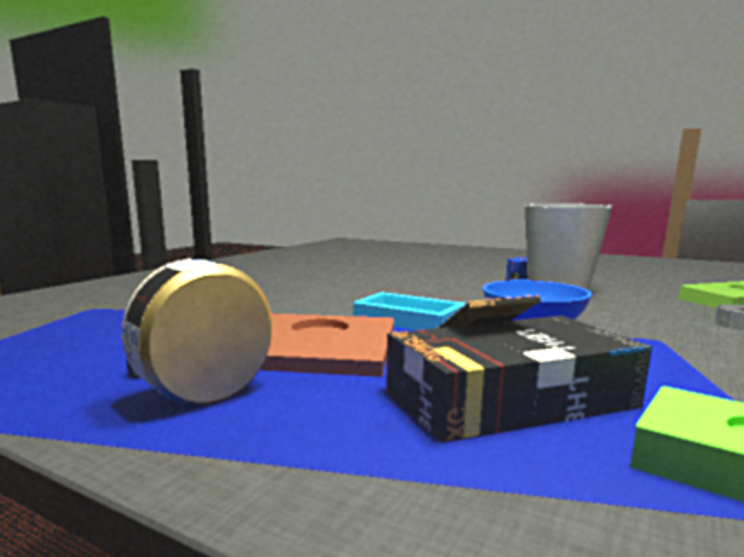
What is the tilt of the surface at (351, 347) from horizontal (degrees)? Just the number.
0

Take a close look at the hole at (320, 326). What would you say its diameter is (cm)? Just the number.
4.9

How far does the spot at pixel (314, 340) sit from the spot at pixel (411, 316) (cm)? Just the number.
11.3

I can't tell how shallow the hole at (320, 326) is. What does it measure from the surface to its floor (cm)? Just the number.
0.8

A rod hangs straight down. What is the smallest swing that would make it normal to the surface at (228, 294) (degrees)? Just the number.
90

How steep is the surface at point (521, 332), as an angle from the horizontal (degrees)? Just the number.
0

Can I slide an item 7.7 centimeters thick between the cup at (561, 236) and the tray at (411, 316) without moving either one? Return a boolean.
true

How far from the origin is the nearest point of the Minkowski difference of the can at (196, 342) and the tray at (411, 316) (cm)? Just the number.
16.8

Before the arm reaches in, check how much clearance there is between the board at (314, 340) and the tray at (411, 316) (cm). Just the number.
1.5

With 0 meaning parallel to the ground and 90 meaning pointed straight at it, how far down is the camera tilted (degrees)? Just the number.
10

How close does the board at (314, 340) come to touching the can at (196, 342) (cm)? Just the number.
1.7

